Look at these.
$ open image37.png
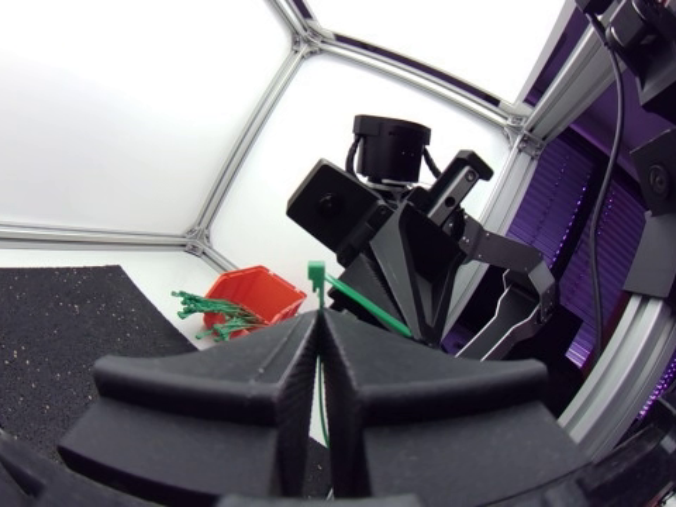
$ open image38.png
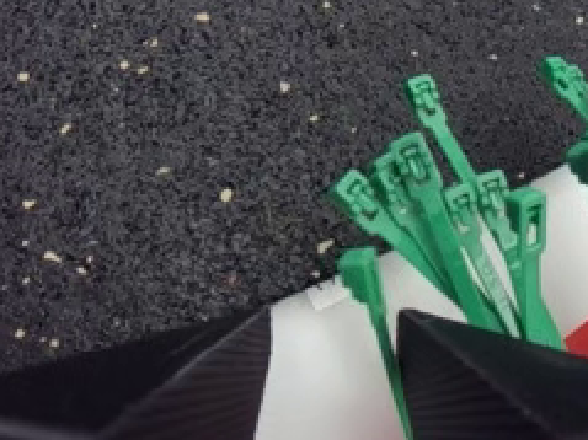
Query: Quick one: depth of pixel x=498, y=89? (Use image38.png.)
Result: Looks like 217 millimeters.
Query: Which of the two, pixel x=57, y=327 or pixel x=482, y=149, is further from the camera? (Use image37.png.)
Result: Pixel x=482, y=149, it's more distant.
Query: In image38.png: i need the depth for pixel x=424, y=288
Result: Somewhere near 202 millimeters.
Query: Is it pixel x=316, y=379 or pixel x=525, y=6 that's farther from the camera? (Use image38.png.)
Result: It's pixel x=525, y=6.
